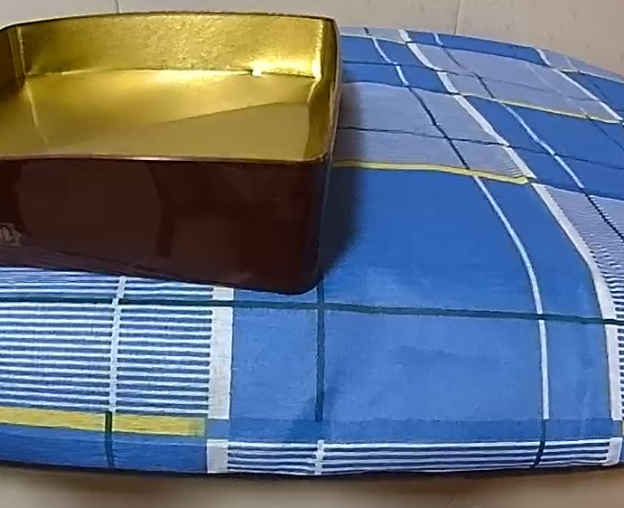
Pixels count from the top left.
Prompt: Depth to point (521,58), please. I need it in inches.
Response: 23.0 inches

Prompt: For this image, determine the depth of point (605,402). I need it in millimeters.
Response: 210 millimeters

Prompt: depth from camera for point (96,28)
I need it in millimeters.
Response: 410 millimeters

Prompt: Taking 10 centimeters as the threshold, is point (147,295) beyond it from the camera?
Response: yes

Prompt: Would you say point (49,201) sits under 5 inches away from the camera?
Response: no

